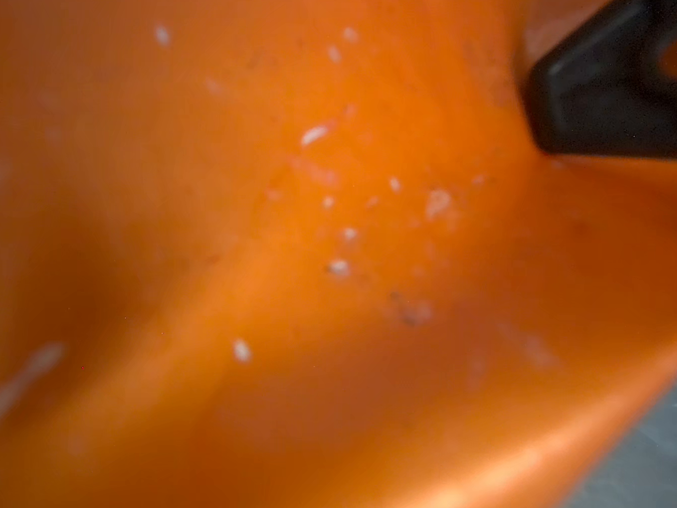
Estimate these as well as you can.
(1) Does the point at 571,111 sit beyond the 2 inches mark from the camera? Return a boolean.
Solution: True
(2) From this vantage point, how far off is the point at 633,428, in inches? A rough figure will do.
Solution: 7 inches.
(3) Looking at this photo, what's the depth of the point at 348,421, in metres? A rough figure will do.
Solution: 0.04 metres.
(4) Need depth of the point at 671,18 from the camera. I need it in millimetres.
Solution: 60 millimetres.
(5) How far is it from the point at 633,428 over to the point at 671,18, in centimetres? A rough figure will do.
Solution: 18 centimetres.
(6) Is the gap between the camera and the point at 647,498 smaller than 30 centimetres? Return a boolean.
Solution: True
